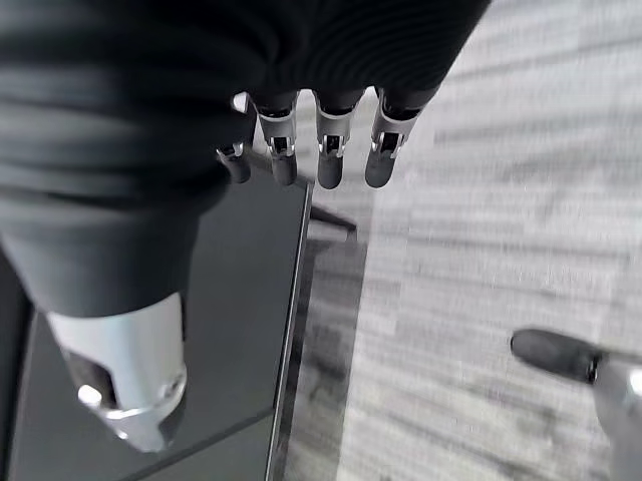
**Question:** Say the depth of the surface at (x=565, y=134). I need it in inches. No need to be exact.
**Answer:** 21 inches

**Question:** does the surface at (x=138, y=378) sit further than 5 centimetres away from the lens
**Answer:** yep

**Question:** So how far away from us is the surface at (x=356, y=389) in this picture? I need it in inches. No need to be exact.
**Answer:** 29 inches

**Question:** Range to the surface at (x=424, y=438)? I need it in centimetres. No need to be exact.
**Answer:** 64 centimetres

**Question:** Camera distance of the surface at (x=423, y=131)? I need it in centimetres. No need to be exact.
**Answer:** 68 centimetres

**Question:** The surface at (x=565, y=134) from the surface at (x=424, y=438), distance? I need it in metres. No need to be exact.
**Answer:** 0.61 metres

